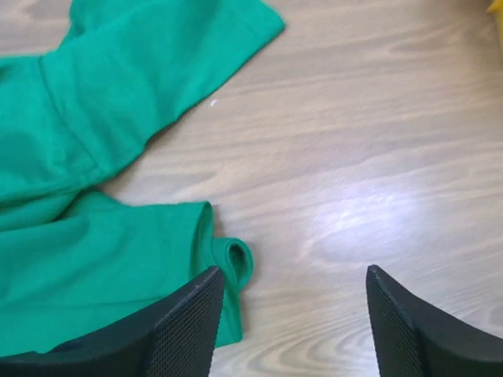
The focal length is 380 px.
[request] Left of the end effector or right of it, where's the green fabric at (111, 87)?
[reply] left
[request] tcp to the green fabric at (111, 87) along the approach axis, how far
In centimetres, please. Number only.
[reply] 15.2
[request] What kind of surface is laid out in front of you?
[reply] A wood-grain surface
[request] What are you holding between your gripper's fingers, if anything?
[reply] Nothing is held between the gripper's fingers, which are open.
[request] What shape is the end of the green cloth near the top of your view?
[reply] Straight-edged, roughly rectangular
